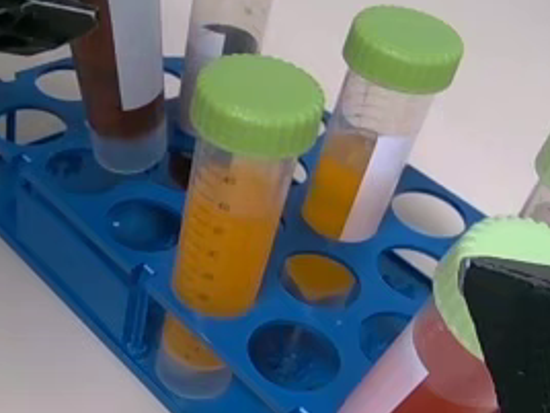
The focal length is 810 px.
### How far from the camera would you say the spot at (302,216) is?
29.8 cm

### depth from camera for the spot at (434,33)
26.2 cm

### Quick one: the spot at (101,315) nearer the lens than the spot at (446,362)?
nope

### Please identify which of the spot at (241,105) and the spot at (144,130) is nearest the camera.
the spot at (241,105)

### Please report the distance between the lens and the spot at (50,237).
28.8 cm

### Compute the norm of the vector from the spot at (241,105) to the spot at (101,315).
11.1 cm

